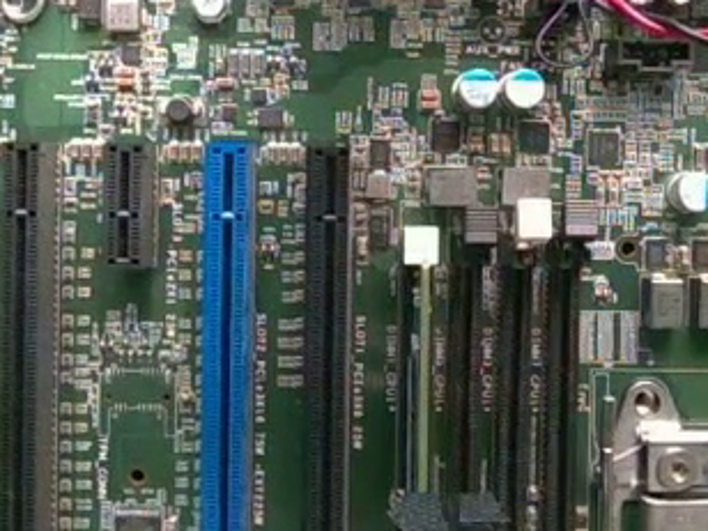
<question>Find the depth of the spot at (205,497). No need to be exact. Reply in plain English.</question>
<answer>In this image, the depth of the spot at (205,497) is roughly 8 in.</answer>
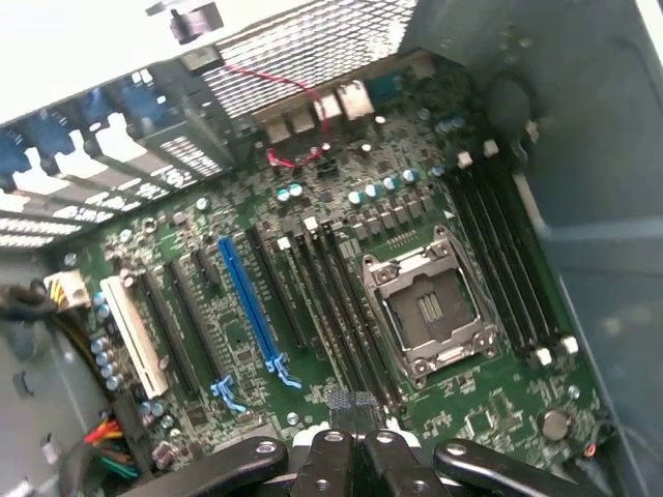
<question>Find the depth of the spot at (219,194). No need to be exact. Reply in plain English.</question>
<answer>In this image, the depth of the spot at (219,194) is roughly 11 in.</answer>
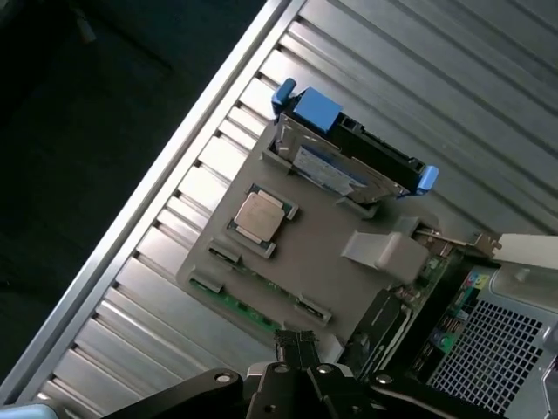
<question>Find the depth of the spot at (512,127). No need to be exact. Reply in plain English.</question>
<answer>In this image, the depth of the spot at (512,127) is roughly 15 in.</answer>
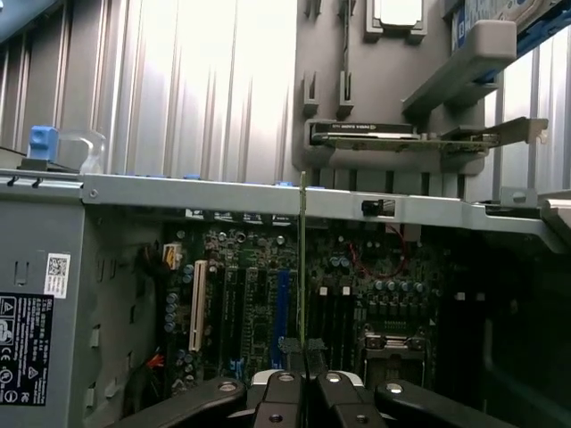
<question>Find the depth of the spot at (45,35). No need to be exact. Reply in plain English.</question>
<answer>In this image, the depth of the spot at (45,35) is roughly 15 in.</answer>
